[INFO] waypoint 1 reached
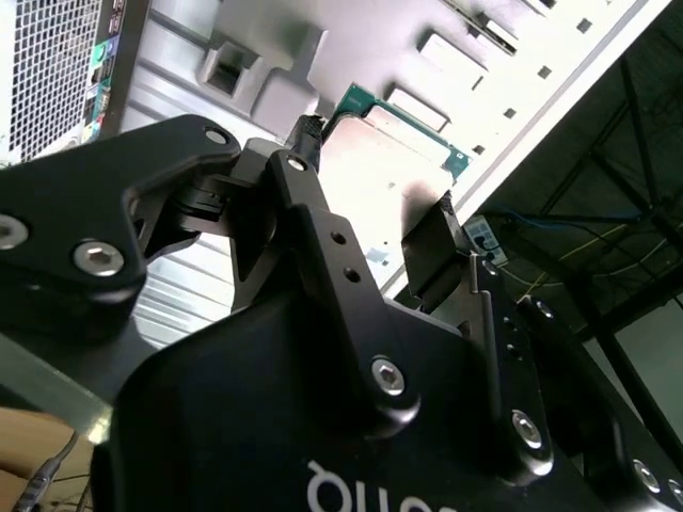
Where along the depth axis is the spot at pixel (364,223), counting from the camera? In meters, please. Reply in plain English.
The spot at pixel (364,223) sits 0.154 metres from the camera.

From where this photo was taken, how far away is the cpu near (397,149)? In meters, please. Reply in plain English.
Looking through the camera, the cpu near (397,149) is about 0.138 metres away.

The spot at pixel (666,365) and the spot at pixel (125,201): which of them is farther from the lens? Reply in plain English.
Between the spot at pixel (125,201) and the spot at pixel (666,365), the one that lies farther from the camera is the spot at pixel (666,365).

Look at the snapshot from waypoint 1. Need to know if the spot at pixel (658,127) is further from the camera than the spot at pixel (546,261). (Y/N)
N

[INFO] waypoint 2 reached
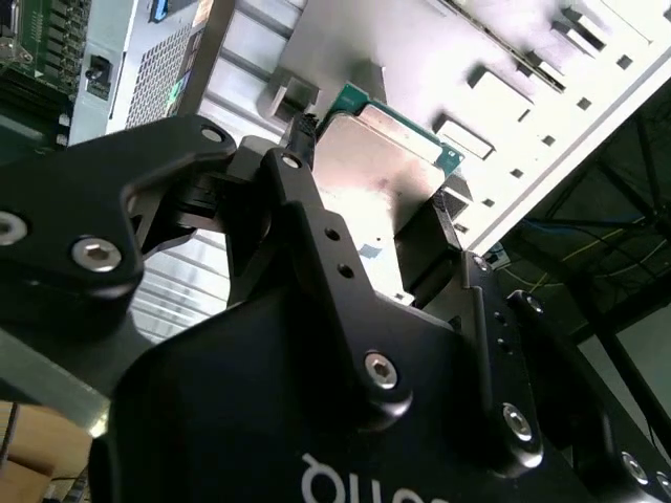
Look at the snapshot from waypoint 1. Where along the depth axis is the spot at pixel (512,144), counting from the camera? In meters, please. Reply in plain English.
The distance from the camera to the spot at pixel (512,144) is 0.384 metres.

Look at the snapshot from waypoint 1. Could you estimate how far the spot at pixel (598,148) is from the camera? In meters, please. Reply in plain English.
By my estimate, the spot at pixel (598,148) is 1.224 metres from the camera.

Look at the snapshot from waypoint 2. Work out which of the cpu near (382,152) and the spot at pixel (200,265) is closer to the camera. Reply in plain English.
Between the spot at pixel (200,265) and the cpu near (382,152), the nearer to the camera turns out to be the cpu near (382,152).

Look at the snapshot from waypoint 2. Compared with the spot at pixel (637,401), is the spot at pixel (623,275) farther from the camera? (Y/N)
Y

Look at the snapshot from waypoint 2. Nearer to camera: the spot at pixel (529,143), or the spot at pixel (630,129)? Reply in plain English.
Measured from the camera, the closer of the spot at pixel (529,143) and the spot at pixel (630,129) is the spot at pixel (529,143).

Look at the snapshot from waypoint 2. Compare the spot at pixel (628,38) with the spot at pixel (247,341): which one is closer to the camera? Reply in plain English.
Of the spot at pixel (628,38) and the spot at pixel (247,341), the shallower in depth is the spot at pixel (247,341).

